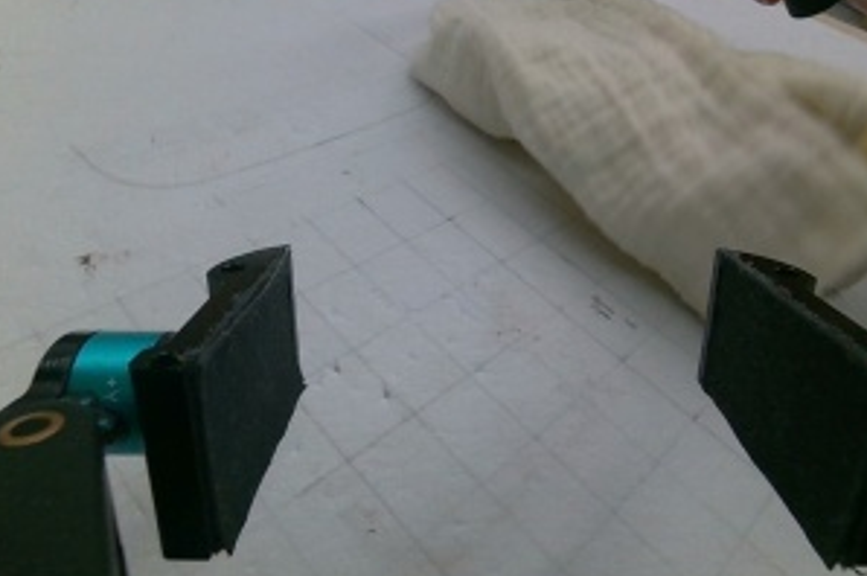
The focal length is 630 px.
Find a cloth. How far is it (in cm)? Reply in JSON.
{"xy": [667, 129], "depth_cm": 20.3}
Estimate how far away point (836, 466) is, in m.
0.073
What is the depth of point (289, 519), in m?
0.130
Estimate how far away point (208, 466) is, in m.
0.070
